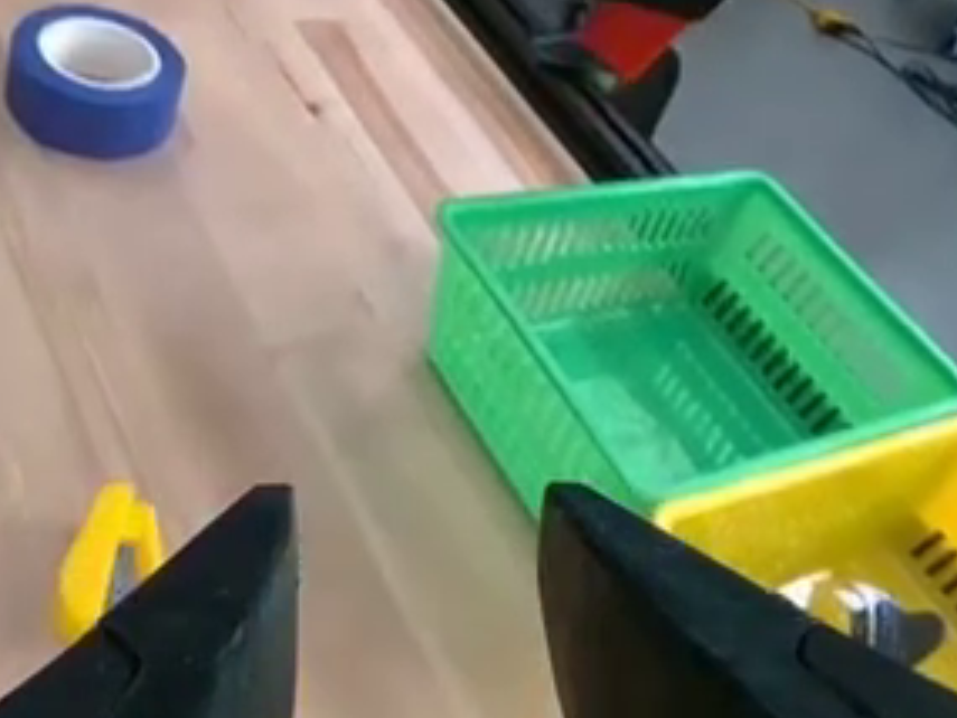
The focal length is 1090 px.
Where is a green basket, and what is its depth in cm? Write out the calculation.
Pixel: (669, 350)
Endpoints: (438, 367), (909, 319)
Apparent size = √((909 − 438)² + (367 − 319)²) = 473 px
Actual size ≈ 15.8 cm
Distance = focal length × actual size ÷ apparent size = 1090 × 15.8 ÷ 473 = 36.4 cm
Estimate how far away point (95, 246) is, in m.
0.357
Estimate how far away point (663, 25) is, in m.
0.245
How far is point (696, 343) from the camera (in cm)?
40.9
